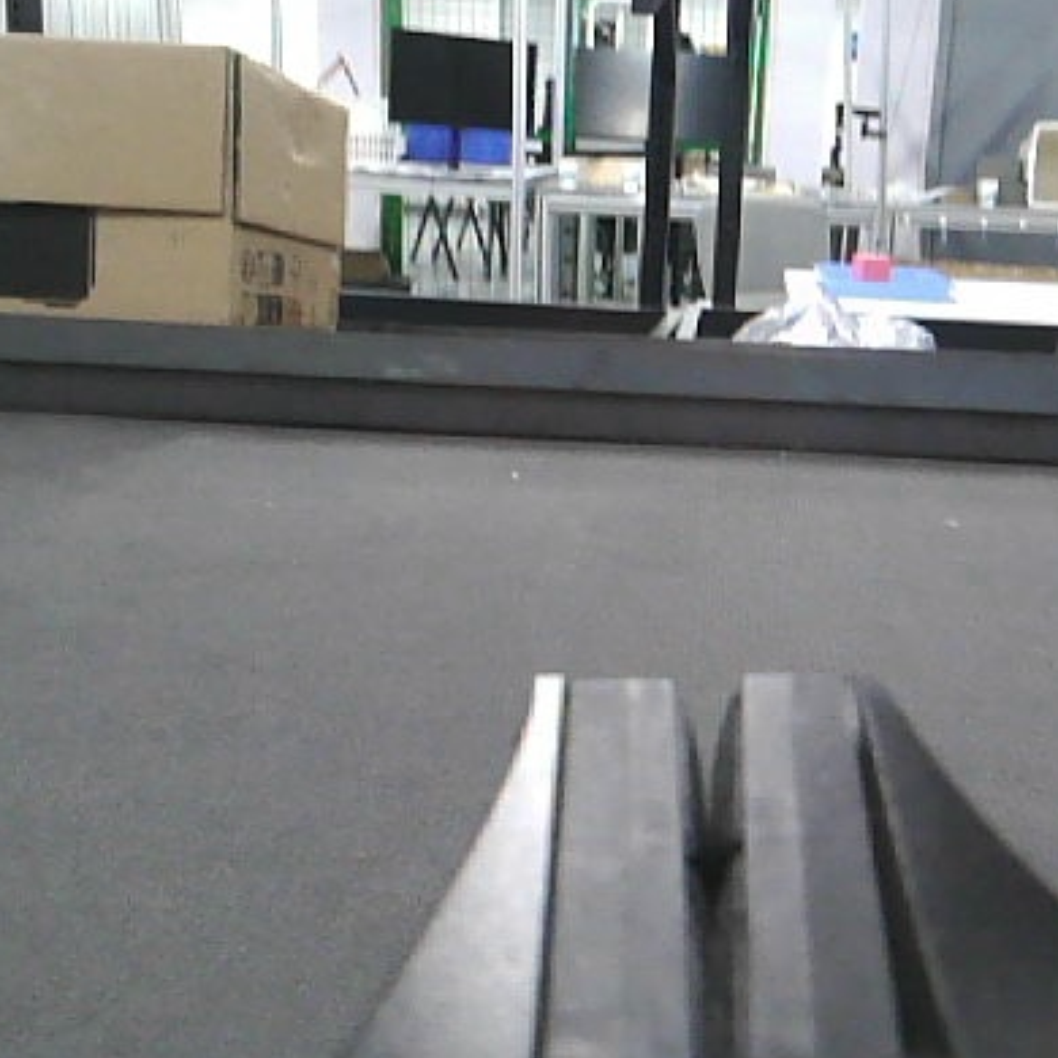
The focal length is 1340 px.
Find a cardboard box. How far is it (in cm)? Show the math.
Position in the image: (63, 177)
Edges: (80, 316), (96, 42)
Span in pixels = √((96 - 80)² + (316 - 42)²) = 274 px
Actual span ≈ 20.5 cm
Distance = focal length × actual span / span in pixels = 1340 × 20.5 / 274 = 100.3 cm
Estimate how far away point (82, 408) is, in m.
1.029
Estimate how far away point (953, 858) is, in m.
0.088
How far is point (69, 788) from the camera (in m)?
0.492
